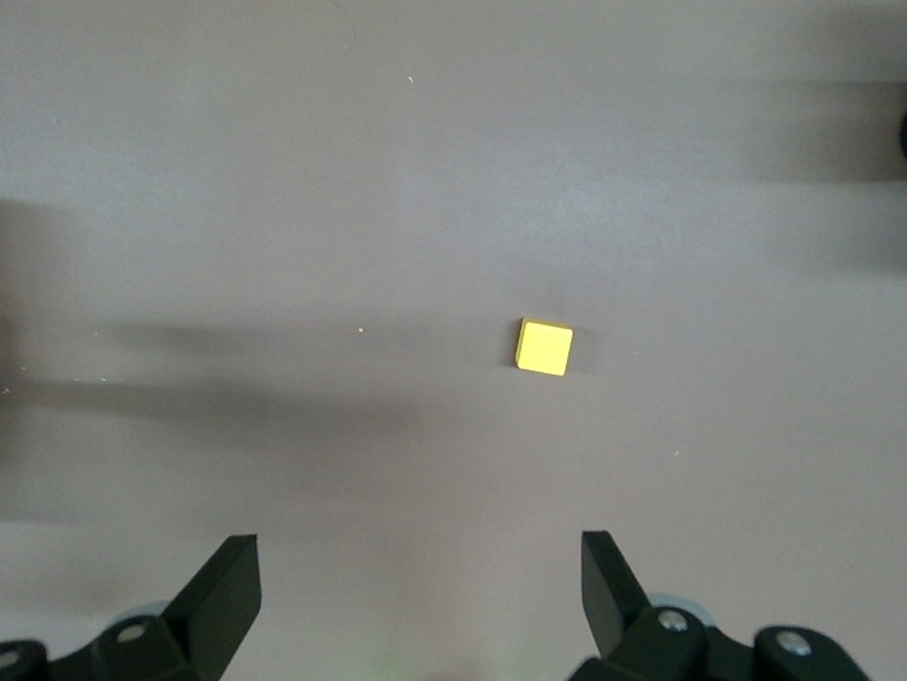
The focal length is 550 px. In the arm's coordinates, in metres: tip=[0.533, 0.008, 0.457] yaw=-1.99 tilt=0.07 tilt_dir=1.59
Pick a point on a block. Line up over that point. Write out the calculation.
Block: pixel (546, 346)
Where the gripper would land: (469, 335)
Gap right in the picture: about 0.081 m
Gap up in the picture: about -0.005 m
Picture right, in the arm's axes = (cos(yaw), sin(yaw)) = (cos(-1.99), sin(-1.99)) = (-0.407, -0.913)
Picture up, in the arm's axes = (-sin(yaw), cos(yaw)) = (0.913, -0.407)
Move = gap right * picture right + gap up * picture up = 0.081 * (-0.407, -0.913) + (-0.005) * (0.913, -0.407) = (-0.038, -0.072) m
New position = tip + move = (0.533, 0.008) + (-0.038, -0.072) = (0.495, -0.064) m
Distance to move = sqrt((-0.038)^2 + (-0.072)^2) = 0.081 m
Lined up before moving (within 0.02 m)? 0.081 >= 0.02, so no
